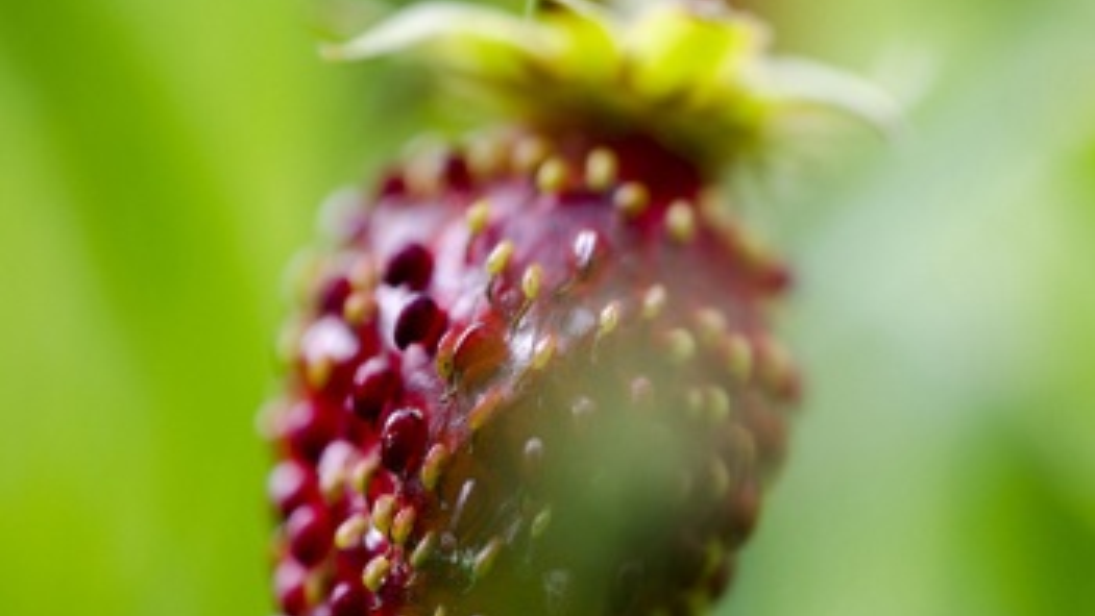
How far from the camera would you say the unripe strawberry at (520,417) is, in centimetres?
The depth is 7 centimetres.
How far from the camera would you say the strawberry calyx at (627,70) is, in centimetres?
The depth is 7 centimetres.
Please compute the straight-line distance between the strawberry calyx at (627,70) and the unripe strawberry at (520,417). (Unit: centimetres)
roughly 1 centimetre
